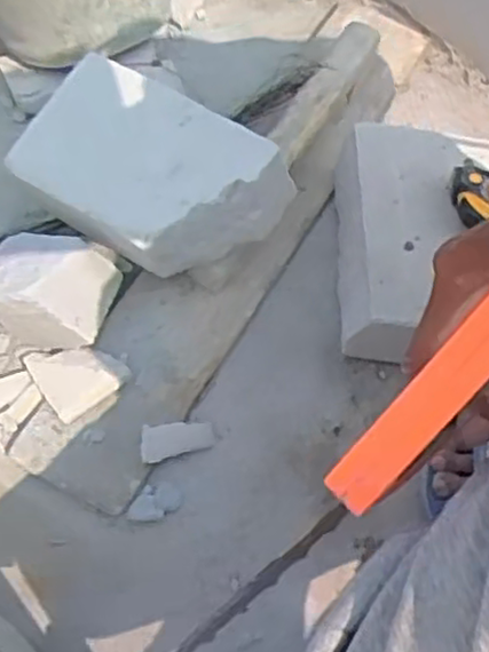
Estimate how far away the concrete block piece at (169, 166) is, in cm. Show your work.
Opposite edges: (42, 107), (266, 235)
Physical size ≈ 20.8 cm
Size in the image = √((266 - 42)² + (235 - 107)²) = 258 px
Focal length ≈ 800 px
Depth = focal length × physical size / size in the image = 800 × 20.8 / 258 = 64.5 cm
